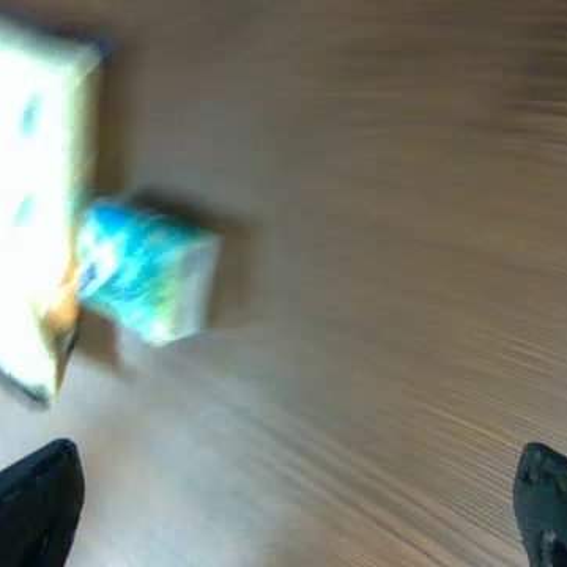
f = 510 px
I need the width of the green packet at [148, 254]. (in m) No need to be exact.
0.07

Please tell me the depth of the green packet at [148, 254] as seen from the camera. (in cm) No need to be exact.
24

